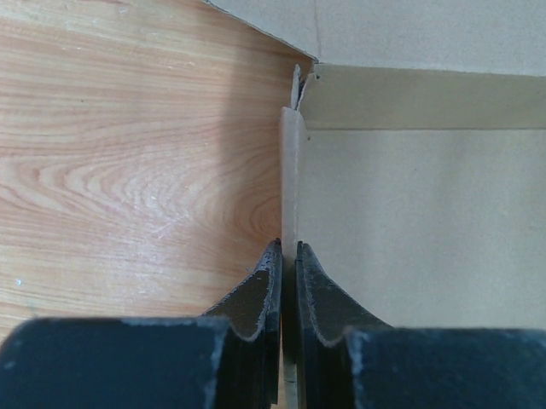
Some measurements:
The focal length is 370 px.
1. camera to the spot at (241, 204) distance pls
Answer in a sentence.
It's 18.2 cm away.
2. What's the 3D distance the spot at (95, 179) to the spot at (2, 65)? Answer in a sentence.
I'd say 6.1 cm.
3. How far are the spot at (259, 325) and the spot at (243, 39) from each other? Answer in a sentence.
I'd say 14.8 cm.
4. The spot at (259, 325) vs the spot at (12, 316), which is nearer the lens? Tell me briefly.
Looks like the spot at (259, 325).
5. How far away from the viewer does the spot at (243, 39) sit? Tell me briefly.
About 17.7 cm.
6. How far into the scene is the spot at (95, 179), counting from the camera? Tell me briefly.
Somewhere near 17.2 cm.
